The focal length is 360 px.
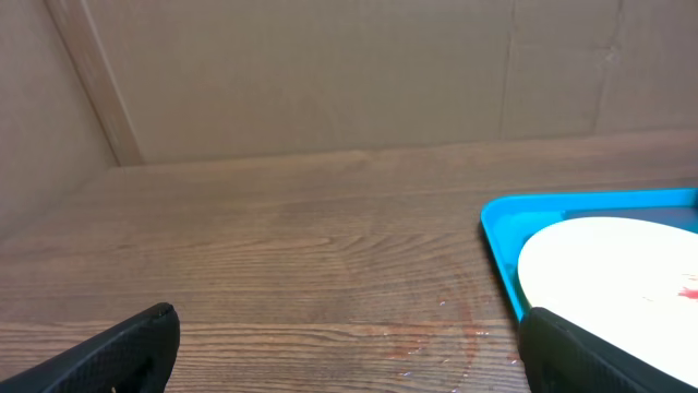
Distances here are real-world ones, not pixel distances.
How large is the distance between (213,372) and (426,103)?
0.481 metres

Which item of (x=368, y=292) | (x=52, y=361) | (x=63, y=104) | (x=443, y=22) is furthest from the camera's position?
(x=63, y=104)

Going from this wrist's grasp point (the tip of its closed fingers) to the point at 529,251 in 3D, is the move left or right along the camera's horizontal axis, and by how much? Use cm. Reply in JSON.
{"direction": "right", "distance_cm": 16.1}

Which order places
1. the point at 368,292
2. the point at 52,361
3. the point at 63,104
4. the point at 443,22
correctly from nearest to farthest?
the point at 52,361
the point at 368,292
the point at 443,22
the point at 63,104

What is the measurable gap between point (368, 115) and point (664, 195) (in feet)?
1.331

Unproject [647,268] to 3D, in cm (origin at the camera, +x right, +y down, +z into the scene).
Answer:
(25.8, 6.1, 30.5)

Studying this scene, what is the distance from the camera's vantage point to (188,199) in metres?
0.535

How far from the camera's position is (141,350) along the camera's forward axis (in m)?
0.079

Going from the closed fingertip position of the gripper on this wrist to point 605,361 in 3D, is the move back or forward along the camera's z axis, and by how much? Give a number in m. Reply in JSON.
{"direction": "back", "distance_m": 0.029}

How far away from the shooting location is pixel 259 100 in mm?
607

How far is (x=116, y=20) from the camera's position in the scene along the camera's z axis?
1.863 feet

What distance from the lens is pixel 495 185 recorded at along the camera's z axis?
0.470 metres

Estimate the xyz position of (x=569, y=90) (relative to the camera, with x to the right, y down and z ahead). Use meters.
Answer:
(0.341, -0.168, 0.547)

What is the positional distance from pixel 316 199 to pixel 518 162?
29.9cm

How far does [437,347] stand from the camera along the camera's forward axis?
27.1 cm

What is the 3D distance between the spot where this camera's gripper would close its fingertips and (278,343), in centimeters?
22.2

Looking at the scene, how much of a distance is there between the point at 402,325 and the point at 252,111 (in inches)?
18.40

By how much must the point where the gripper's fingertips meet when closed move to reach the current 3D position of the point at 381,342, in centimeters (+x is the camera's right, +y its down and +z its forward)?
(2.5, 8.1, 18.6)

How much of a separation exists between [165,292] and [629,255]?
1.471 feet

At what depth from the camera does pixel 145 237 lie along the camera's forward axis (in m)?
0.456

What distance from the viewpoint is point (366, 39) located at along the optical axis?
21.31 inches

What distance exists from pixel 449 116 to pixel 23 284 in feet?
2.013

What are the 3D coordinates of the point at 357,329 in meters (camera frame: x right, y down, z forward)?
(0.005, 0.109, 0.295)

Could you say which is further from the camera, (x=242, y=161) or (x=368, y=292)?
(x=242, y=161)

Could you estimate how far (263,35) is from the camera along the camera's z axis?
21.84 inches

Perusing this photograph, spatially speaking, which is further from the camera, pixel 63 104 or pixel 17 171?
pixel 63 104

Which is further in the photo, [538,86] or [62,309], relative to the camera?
[538,86]
